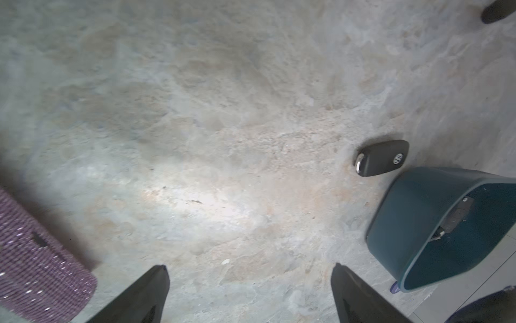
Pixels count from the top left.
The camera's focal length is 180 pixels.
claw tip to the dark teal storage box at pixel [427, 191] distance (inches): 9.2
the black car key left/right from fingers (inches; use signs: + is right): 5.6
axial distance tip to the black car key (inches): 4.6
fingers-to-black car key vertical offset, gripper frame (inches; count down as positive): -0.4
